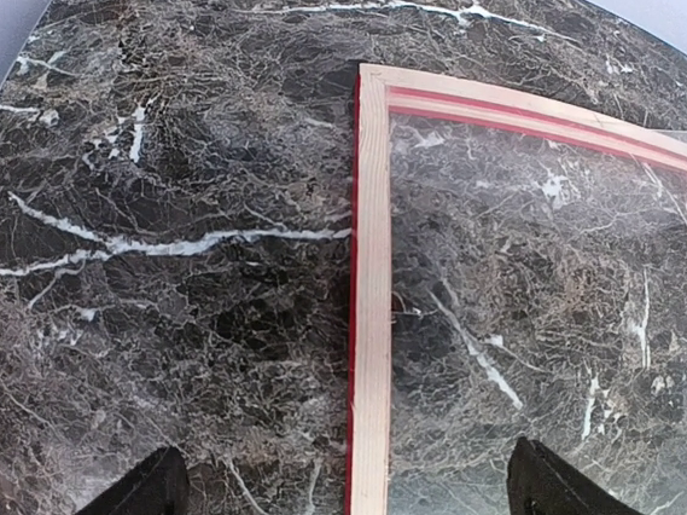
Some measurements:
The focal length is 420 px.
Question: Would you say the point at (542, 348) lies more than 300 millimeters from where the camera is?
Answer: No

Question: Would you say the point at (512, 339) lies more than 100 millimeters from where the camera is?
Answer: Yes

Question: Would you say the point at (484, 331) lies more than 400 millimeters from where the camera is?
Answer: No

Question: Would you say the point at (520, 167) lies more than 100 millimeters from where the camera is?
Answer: Yes

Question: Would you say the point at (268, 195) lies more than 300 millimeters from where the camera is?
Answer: No

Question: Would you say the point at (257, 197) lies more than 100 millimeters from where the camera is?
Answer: Yes

